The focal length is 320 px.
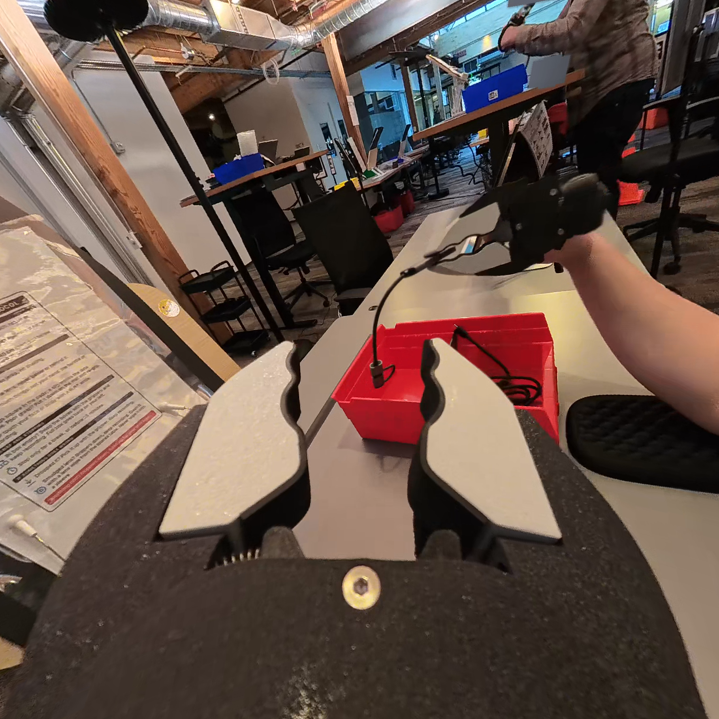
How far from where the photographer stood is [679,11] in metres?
1.086

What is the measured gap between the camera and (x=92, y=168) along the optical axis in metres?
2.353

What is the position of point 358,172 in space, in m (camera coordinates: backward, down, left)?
(-3.212, -1.862, 0.006)

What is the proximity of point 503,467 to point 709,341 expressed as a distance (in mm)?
417

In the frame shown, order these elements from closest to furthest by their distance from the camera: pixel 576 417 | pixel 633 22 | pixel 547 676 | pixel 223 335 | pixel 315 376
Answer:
pixel 547 676, pixel 576 417, pixel 315 376, pixel 633 22, pixel 223 335

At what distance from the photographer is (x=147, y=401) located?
0.375 meters

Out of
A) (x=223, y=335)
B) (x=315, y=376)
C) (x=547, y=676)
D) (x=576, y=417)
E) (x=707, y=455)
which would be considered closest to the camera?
(x=547, y=676)

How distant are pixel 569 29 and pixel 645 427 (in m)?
2.017

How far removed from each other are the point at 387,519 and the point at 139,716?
0.402m

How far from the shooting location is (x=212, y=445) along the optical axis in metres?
0.078

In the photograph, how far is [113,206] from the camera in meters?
2.504

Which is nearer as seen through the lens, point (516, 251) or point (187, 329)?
point (516, 251)

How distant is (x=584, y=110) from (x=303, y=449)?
2.399 meters

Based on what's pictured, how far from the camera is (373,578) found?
0.165 ft

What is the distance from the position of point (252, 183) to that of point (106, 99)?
3728mm

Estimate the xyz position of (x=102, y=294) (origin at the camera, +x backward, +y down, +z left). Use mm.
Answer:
(-371, -73, 293)

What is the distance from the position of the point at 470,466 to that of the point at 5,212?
1.857 ft

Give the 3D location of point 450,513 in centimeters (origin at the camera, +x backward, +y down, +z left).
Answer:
(-6.6, 3.3, -1.9)

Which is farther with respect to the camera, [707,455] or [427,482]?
[707,455]

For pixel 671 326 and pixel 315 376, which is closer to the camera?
pixel 671 326

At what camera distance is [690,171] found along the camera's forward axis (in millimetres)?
1613

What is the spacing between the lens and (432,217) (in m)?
1.779

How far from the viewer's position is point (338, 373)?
717 mm
